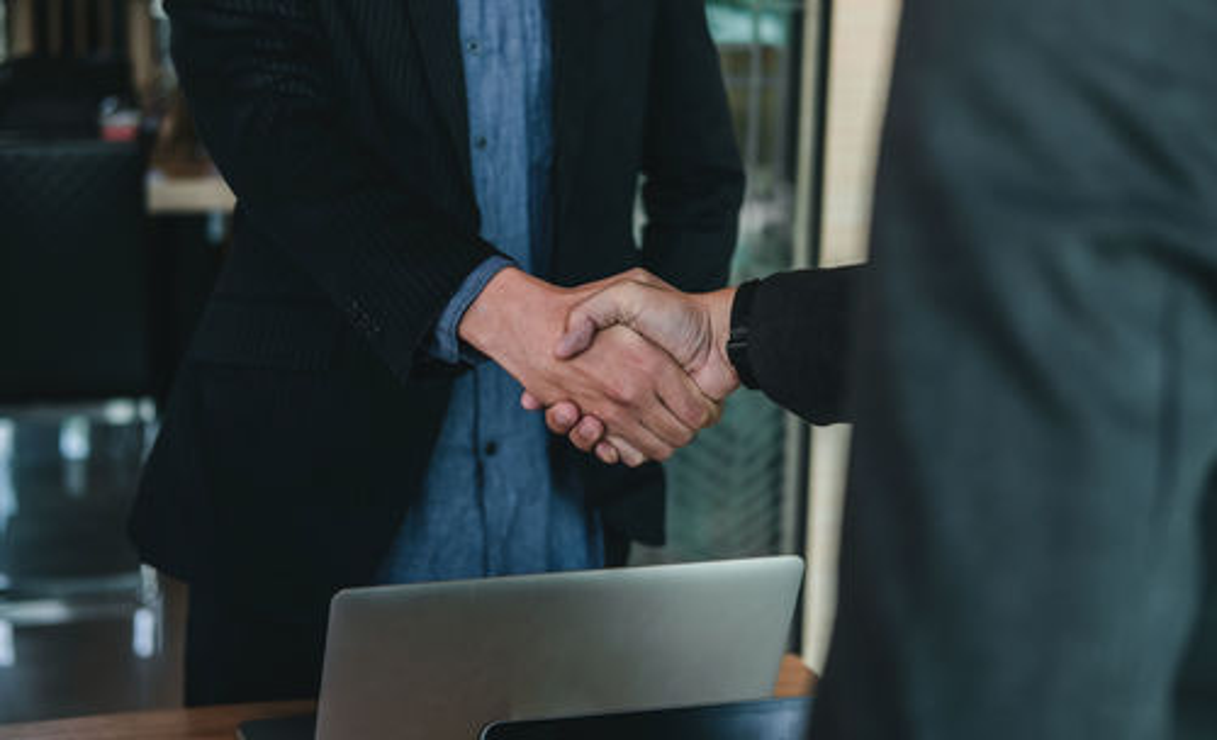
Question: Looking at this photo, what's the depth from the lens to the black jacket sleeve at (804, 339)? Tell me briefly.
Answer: Somewhere near 1.50 m.

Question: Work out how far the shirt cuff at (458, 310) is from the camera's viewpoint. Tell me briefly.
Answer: Somewhere near 1.61 m.

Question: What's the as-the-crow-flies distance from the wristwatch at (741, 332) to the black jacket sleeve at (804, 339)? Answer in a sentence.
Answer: They're about 0.09 m apart.

